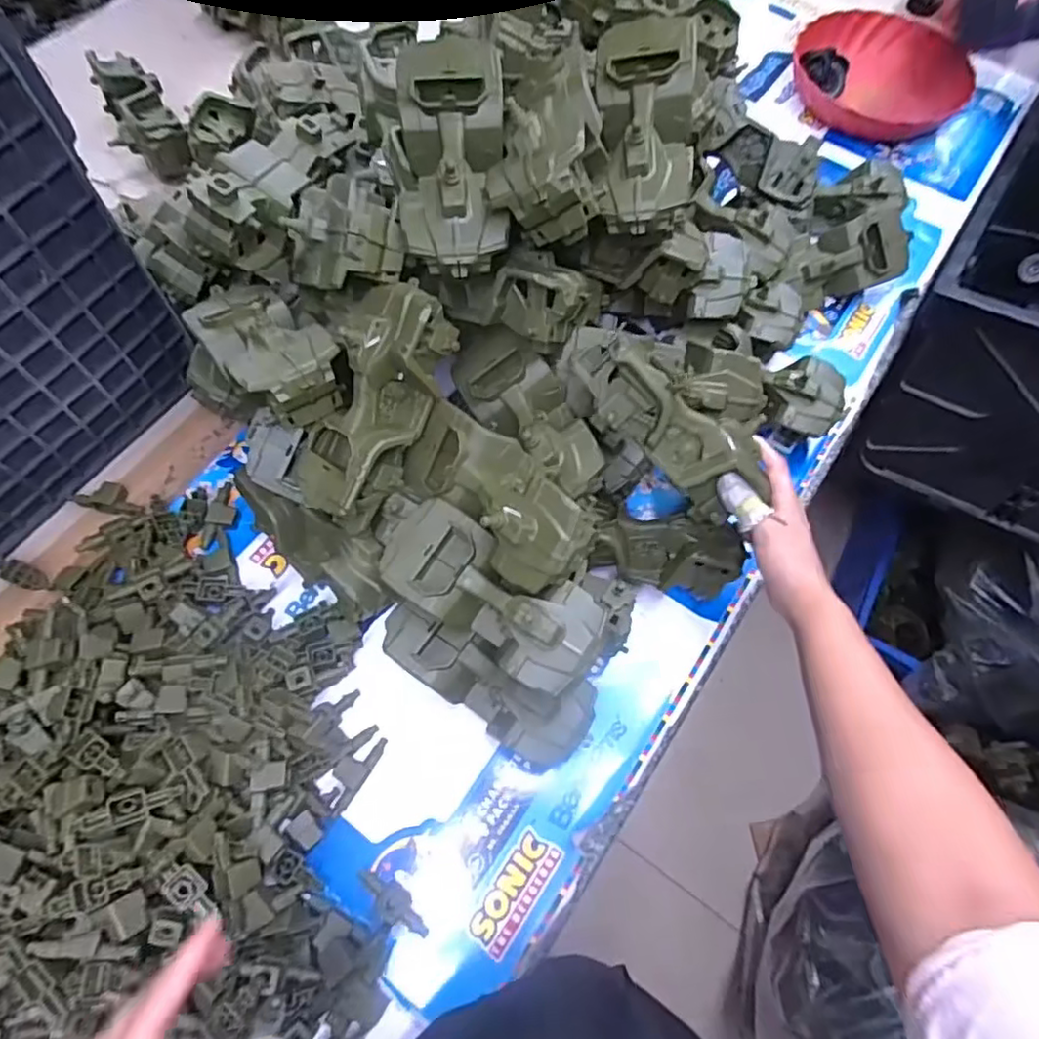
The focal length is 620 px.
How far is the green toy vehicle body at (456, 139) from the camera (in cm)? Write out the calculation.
Opposite edges: (446, 34), (456, 276)
True size ~ 18.1 cm
Apparent size = sqrt((456 - 446)**2 + (276 - 34)**2) = 242 px
Distance = focal length * true size / apparent size = 620 * 18.1 / 242 = 46.4 cm
